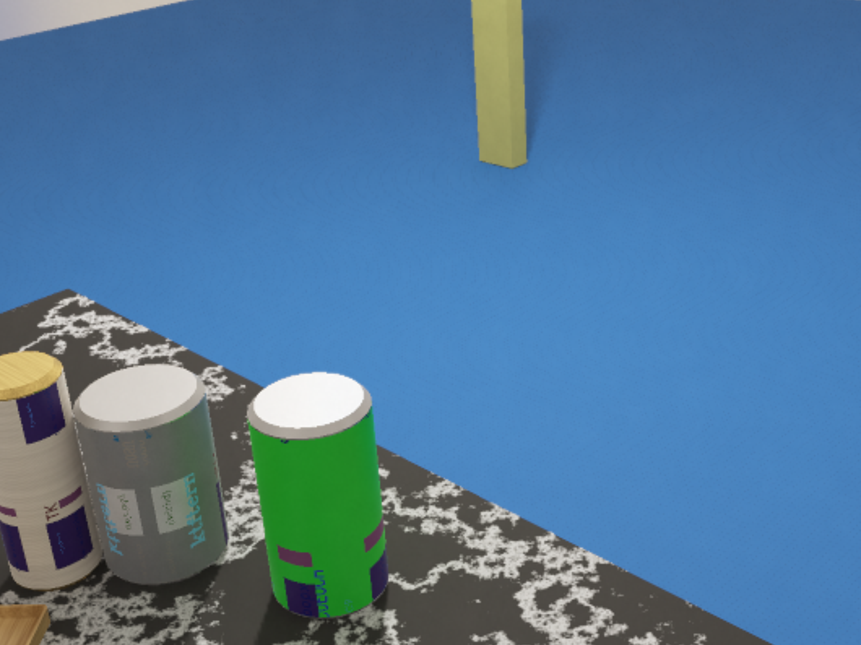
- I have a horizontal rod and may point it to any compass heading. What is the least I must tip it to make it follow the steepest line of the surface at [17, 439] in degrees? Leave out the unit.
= 90
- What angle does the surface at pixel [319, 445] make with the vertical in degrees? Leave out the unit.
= 1
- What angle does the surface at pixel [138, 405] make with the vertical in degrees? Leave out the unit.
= 90
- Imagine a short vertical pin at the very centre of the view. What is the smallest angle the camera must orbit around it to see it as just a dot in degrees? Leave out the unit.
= 64
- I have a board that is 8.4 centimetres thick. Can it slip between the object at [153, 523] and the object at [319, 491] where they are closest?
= no
